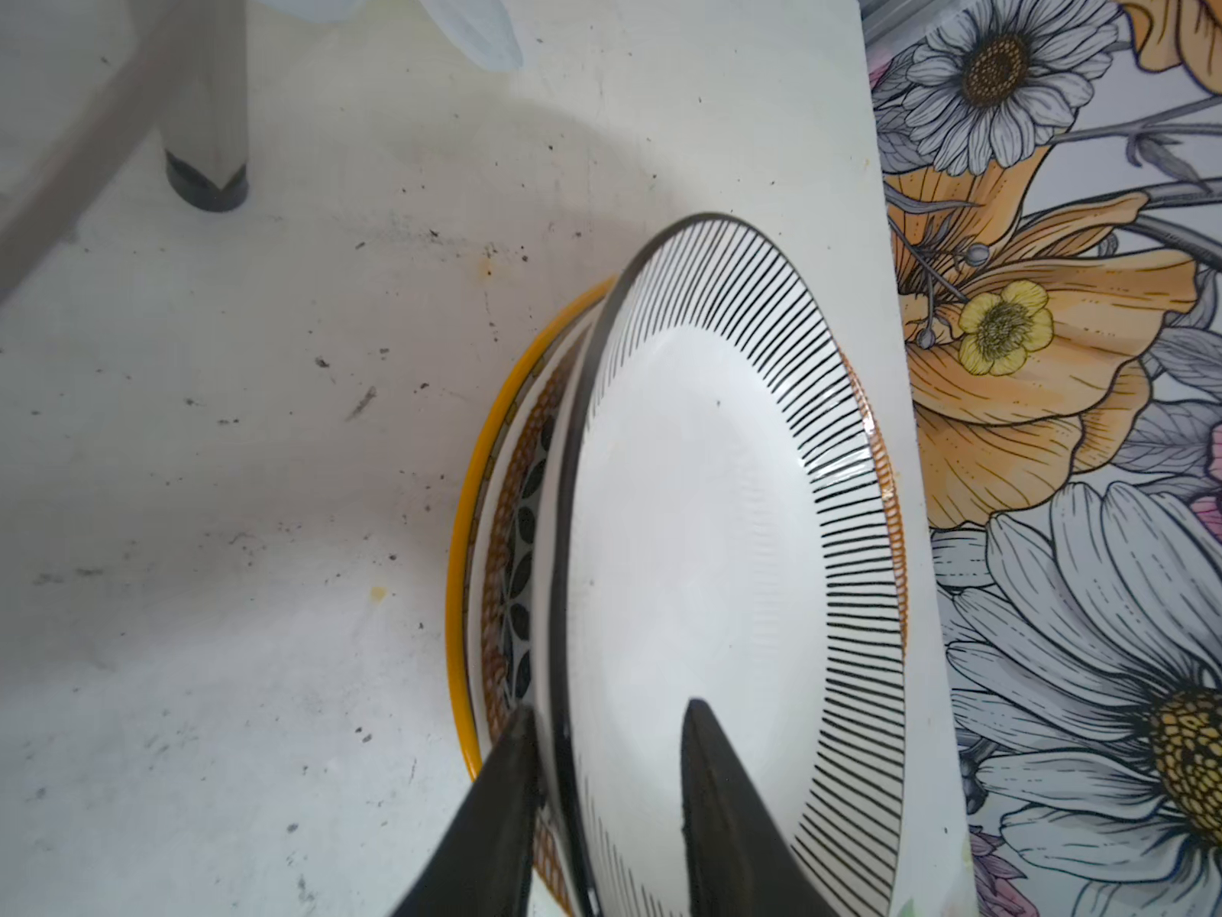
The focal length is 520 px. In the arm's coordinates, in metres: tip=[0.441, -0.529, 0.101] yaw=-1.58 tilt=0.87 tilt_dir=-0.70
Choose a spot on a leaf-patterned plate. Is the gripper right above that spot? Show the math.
Leaf-patterned plate: pixel (515, 572)
Where the gripper would land: (449, 660)
Offset right in the picture ≈ -0.010 m (measured parallel to the ground, though from here the point appears right of the landing spot)
Offset up in the picture ≈ 0.028 m
Picture right, in the arm's axes = (cos(yaw), sin(yaw)) = (cos(-1.58), sin(-1.58)) = (-0.009, -1.000)
Picture up, in the arm's axes = (-sin(yaw), cos(yaw)) = (1.000, -0.009)
Move = offset right * picture right + offset up * picture up = -0.010 * (-0.009, -1.000) + 0.028 * (1.000, -0.009) = (0.028, 0.010) m
New position = tip + move = (0.441, -0.529) + (0.028, 0.010) = (0.469, -0.519) m
Length of the move = sqrt(0.028^2 + 0.010^2) = 0.030 m
Lined up (within 0.02 m)? 0.030 >= 0.02, so no
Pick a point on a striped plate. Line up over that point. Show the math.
Striped plate: pixel (693, 555)
Where the gripper would land: (449, 660)
Offset right in the picture ≈ 0.081 m
Offset up in the picture ≈ 0.028 m
Picture right, in the arm's axes = (cos(yaw), sin(yaw)) = (cos(-1.58), sin(-1.58)) = (-0.009, -1.000)
Picture up, in the arm's axes = (-sin(yaw), cos(yaw)) = (1.000, -0.009)
Move = offset right * picture right + offset up * picture up = 0.081 * (-0.009, -1.000) + 0.028 * (1.000, -0.009) = (0.027, -0.081) m
New position = tip + move = (0.441, -0.529) + (0.027, -0.081) = (0.468, -0.610) m
Length of the move = sqrt(0.027^2 + (-0.081)^2) = 0.085 m
Lined up before the move (within 0.02 m)? 0.085 >= 0.02, so no
